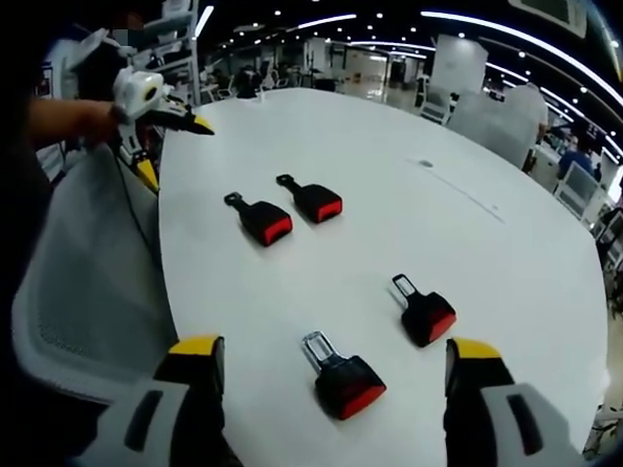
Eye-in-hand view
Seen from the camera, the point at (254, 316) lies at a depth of 8.6 in.
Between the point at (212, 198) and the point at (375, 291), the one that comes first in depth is the point at (375, 291).
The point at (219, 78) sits 137.4 in from the camera.
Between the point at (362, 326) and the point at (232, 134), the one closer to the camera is the point at (362, 326).
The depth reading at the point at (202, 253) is 11.0 in.
